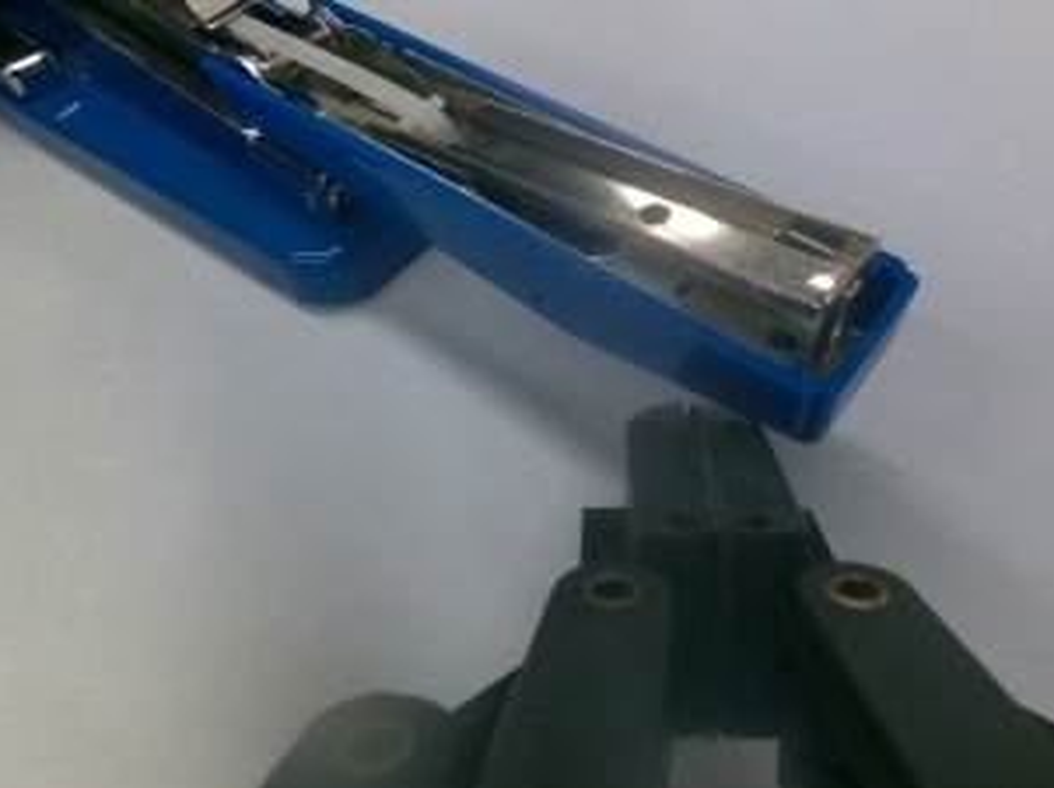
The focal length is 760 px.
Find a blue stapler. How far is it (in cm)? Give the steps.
Location: (327, 148)
Edge pixels: (337, 302), (444, 55)
Size in the image = √((444 − 337)² + (302 − 55)²) = 269 px
Physical size ≈ 4.5 cm
Distance = focal length × physical size / size in the image = 760 × 4.5 / 269 = 12.7 cm
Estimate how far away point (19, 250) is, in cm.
14.4
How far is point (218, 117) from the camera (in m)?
0.13
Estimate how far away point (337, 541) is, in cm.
11.3
